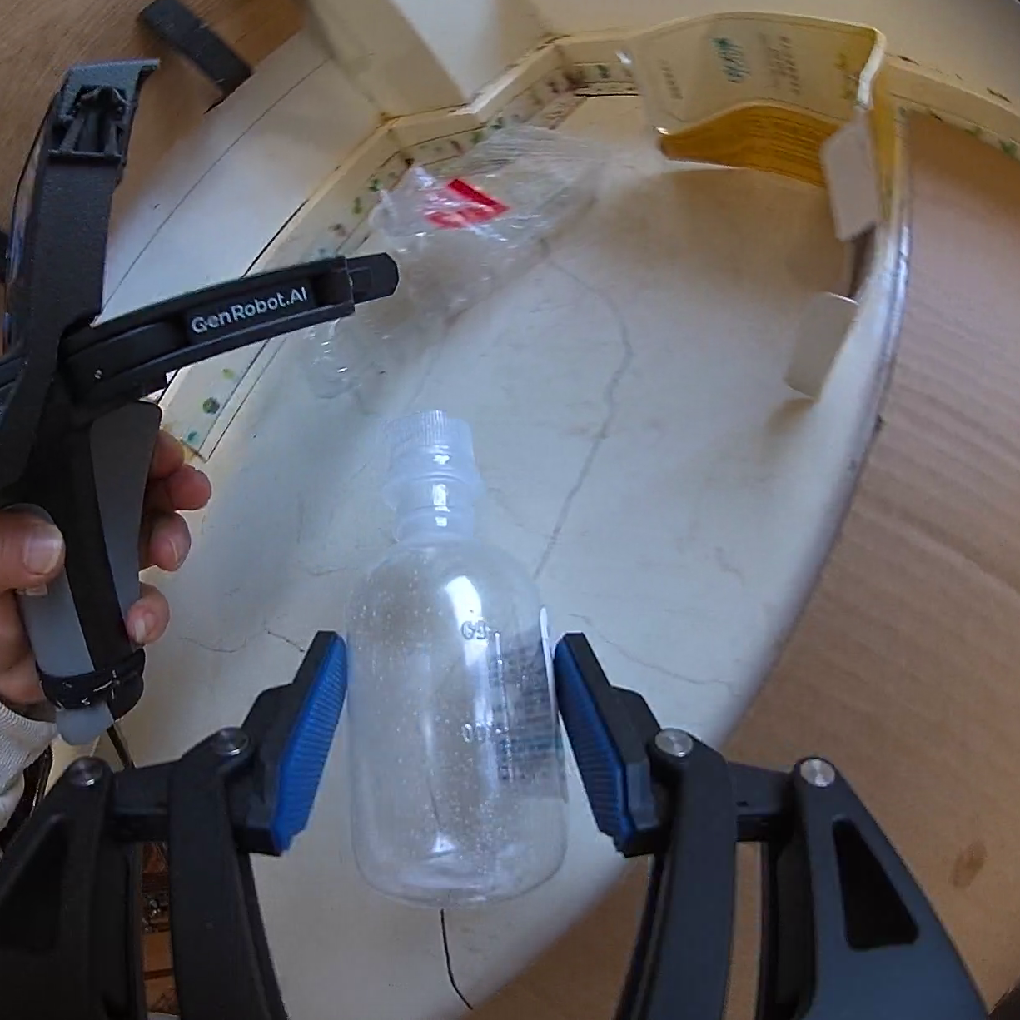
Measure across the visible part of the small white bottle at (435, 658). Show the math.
True span ≈ 4.5 cm
Endpoints: (349, 662), (550, 655)
Apparent span = √((550 − 349)² + (662 − 655)²) = 201 px
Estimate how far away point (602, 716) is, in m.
0.082
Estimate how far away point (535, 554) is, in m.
0.166
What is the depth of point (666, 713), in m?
0.127
